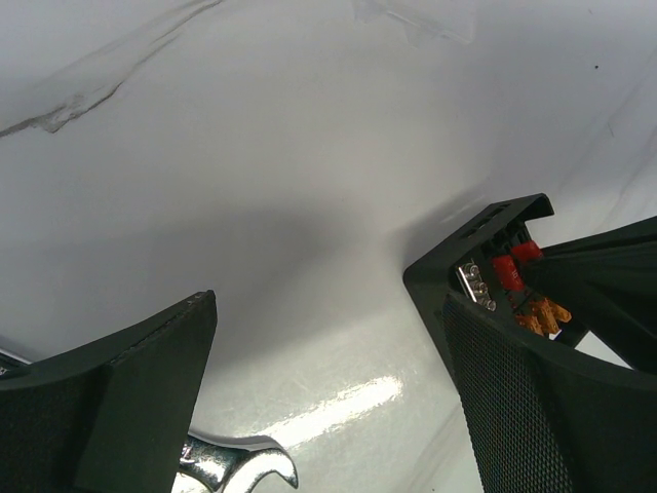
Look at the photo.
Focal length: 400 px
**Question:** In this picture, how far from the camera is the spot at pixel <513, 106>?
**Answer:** 25.7 cm.

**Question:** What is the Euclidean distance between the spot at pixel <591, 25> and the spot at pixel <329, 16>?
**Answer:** 23.2 cm.

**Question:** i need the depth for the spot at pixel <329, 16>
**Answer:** 19.9 cm.

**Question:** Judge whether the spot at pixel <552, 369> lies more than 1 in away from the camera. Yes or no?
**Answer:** Yes.

